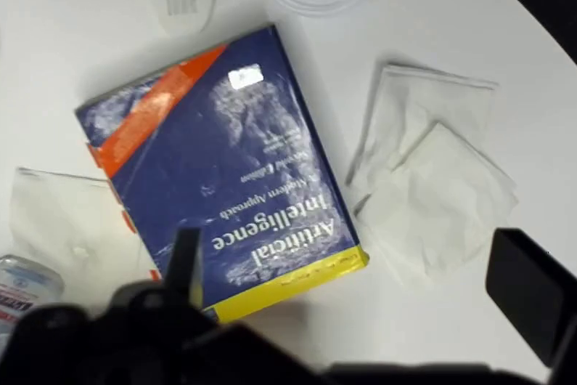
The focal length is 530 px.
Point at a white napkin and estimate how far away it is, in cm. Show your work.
Location: (440, 201)
Edge pixels: (387, 263), (480, 154)
Size in the image = √((480 - 387)² + (263 - 154)²) = 143 px
Real size ≈ 13.5 cm
Distance from the camera = focal length · real size / size in the image = 530 · 13.5 / 143 = 50.0 cm
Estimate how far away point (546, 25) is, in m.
1.305
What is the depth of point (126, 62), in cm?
47.8
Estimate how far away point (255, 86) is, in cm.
44.3
